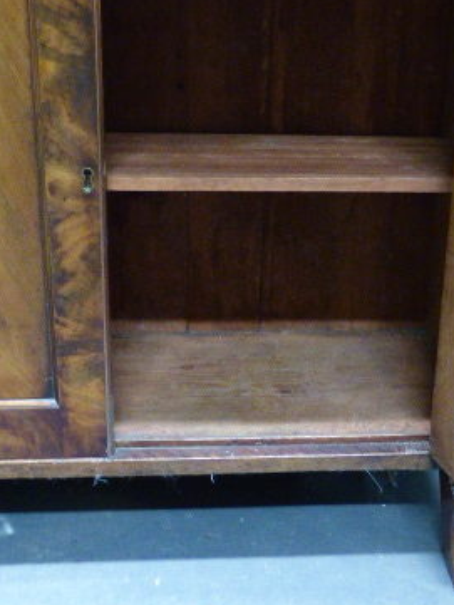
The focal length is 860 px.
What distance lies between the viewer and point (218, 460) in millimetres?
1088

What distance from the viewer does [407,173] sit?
105 centimetres

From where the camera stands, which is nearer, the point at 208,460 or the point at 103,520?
the point at 208,460

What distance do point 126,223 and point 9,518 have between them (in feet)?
1.57

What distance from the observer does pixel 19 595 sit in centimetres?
117

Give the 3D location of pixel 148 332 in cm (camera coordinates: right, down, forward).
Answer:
(-13, 5, 146)

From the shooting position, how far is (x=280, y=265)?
145 cm

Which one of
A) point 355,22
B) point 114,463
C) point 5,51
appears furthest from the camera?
point 355,22

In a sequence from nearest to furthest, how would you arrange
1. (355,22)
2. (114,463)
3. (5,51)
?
1. (5,51)
2. (114,463)
3. (355,22)

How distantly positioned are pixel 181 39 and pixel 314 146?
0.89 ft

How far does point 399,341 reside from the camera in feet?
4.72

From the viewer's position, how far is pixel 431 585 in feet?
3.85

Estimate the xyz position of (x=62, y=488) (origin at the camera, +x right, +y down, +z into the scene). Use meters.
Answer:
(-0.25, 0.29, 1.38)

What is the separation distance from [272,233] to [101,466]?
517 mm

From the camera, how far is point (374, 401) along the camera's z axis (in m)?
1.20

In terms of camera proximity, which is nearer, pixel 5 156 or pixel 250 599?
pixel 5 156

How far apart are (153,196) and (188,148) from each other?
0.21m

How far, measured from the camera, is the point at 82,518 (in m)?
1.31

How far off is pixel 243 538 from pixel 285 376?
24 centimetres

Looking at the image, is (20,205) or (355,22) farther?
(355,22)

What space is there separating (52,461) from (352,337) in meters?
0.58

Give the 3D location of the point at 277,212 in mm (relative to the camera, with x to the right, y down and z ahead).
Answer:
(83, -149, 1409)

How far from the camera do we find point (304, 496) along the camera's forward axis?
135 cm
